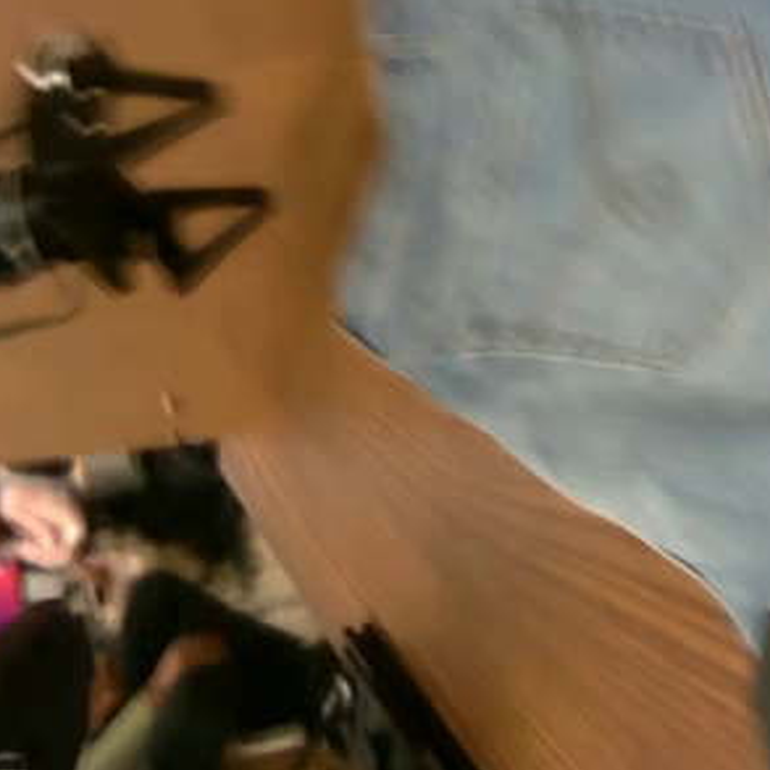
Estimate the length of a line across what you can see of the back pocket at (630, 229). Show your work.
Actual size ≈ 12.1 cm
Endpoints: (615, 364), (654, 17)
Size in pixels = √((654 - 615)² + (364 - 17)²) = 349 px
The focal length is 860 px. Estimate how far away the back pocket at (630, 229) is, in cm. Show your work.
Depth = focal length × actual size / size in pixels = 860 × 12.1 / 349 = 29.8 cm
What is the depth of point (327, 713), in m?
0.56
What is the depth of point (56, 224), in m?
0.42
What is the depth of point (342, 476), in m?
0.60
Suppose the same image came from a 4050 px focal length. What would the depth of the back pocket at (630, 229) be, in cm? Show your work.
Depth = focal length × actual size / size in pixels = 4050 × 12.1 / 349 = 140.4 cm
